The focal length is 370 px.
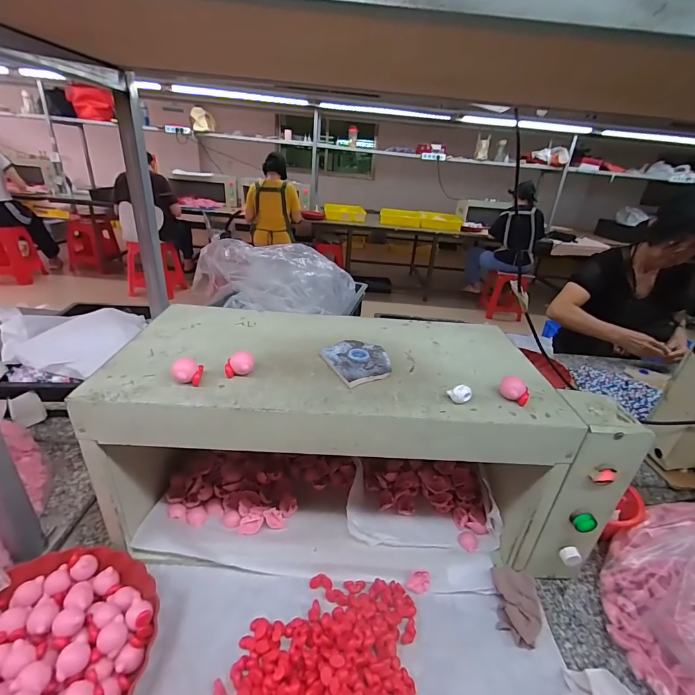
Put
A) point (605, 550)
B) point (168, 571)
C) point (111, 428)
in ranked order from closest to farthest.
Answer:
point (111, 428) < point (168, 571) < point (605, 550)

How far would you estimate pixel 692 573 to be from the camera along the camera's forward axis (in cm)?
45.7

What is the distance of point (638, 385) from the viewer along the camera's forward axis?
1.011 metres

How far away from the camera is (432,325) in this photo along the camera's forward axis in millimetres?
670

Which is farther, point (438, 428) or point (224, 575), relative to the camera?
point (224, 575)

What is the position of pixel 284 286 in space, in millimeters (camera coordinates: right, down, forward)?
(-183, -177, 1070)

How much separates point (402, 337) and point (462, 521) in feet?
1.045

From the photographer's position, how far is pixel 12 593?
460 mm

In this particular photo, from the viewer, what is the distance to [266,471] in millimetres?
665

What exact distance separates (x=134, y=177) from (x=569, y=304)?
1336 mm

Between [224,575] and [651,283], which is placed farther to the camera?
[651,283]

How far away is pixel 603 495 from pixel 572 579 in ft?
0.607

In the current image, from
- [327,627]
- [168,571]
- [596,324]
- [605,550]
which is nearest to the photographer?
[327,627]

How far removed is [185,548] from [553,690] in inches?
19.95

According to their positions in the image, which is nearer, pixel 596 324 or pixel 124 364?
pixel 124 364

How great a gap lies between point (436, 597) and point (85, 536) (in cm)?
53.5

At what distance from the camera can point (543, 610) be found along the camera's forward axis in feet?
1.708

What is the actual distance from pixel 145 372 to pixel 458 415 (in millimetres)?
382

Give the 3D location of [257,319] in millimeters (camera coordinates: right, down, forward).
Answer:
(-153, -48, 633)

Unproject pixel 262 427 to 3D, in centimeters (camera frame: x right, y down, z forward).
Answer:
(-9.3, 8.8, 40.7)

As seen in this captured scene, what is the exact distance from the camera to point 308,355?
52.9 cm

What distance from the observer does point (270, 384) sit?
457 mm

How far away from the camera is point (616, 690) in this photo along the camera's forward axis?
40.8 centimetres
